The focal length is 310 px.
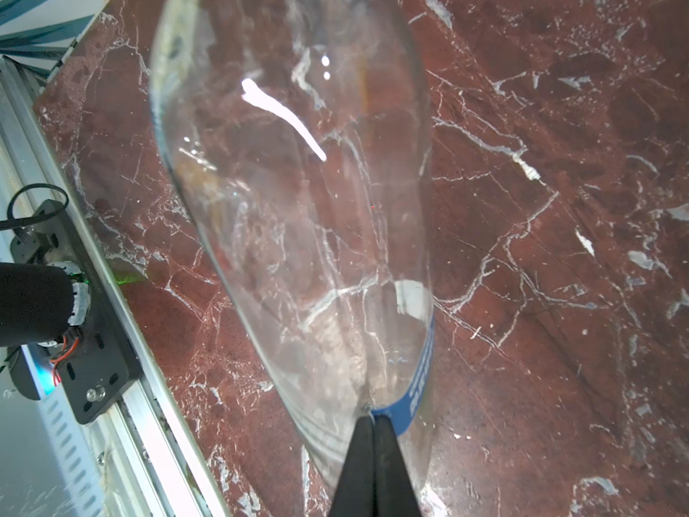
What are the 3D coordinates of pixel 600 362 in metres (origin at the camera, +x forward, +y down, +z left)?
(0.160, 0.054, -0.143)

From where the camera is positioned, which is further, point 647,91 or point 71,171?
point 71,171

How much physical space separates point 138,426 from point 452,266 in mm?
284

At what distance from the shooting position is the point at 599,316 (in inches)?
6.39

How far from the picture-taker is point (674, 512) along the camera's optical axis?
14.3 centimetres

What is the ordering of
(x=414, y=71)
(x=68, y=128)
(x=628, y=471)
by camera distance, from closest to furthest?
(x=628, y=471), (x=414, y=71), (x=68, y=128)

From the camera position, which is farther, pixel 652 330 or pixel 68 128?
pixel 68 128

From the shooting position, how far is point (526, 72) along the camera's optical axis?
0.188m

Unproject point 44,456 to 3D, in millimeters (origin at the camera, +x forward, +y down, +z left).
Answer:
(307, 169, 272)

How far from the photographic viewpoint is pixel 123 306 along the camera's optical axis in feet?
0.971

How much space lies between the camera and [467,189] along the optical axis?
19.5cm

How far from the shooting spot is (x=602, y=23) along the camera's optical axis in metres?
0.174

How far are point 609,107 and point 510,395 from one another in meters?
0.170

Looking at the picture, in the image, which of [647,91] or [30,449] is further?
[30,449]

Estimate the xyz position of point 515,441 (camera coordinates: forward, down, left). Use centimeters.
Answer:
(17.2, 10.0, -10.0)

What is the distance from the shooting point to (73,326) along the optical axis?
0.292 meters

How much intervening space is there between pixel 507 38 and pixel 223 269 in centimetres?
25.6

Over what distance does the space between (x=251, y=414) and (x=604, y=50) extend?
32.7 cm

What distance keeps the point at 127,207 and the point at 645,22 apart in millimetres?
415

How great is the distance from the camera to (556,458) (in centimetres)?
16.4

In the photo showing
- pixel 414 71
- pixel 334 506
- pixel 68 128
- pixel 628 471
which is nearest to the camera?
pixel 334 506

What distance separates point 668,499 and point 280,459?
227 millimetres

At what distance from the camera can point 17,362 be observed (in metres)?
0.341
